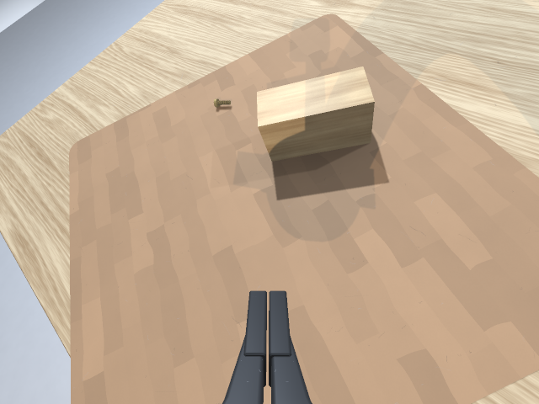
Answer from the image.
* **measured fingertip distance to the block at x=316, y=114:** 16.3 centimeters
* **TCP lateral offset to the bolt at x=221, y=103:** left by 5.7 centimeters
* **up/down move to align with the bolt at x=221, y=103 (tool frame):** up by 6.7 centimeters
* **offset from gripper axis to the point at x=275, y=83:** right by 0.8 centimeters and up by 8.9 centimeters
